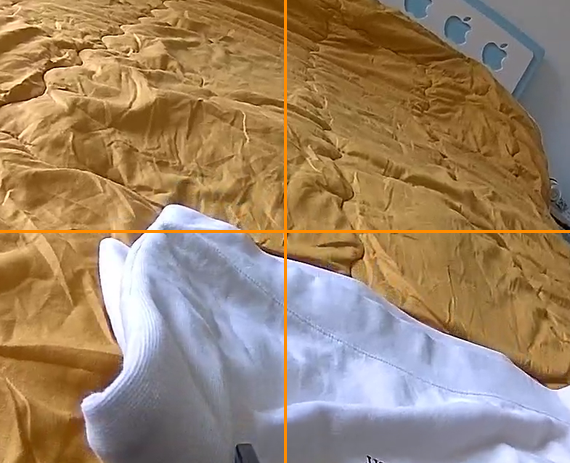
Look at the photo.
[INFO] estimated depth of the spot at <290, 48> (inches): 50.5
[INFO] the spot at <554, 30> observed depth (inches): 72.7
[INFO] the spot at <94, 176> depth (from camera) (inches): 15.2
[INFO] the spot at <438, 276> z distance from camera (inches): 22.2
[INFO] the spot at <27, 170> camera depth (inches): 13.7
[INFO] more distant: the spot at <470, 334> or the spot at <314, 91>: spot at <314, 91>
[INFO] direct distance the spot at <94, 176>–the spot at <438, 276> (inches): 14.2
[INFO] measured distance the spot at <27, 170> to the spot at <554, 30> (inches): 82.4
